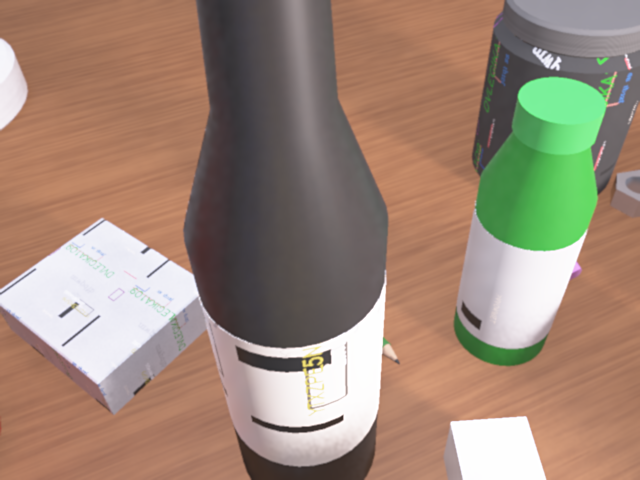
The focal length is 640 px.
From where the picture was taken, the box at column 105, row 312 is about 304 mm away.
From the viewpoint of this photo, the bottle at column 529, row 222 is 242 mm away.
Depth-wise, of the spot at pixel column 141, row 58 and the spot at pixel column 215, row 246, the nearer is the spot at pixel column 215, row 246.
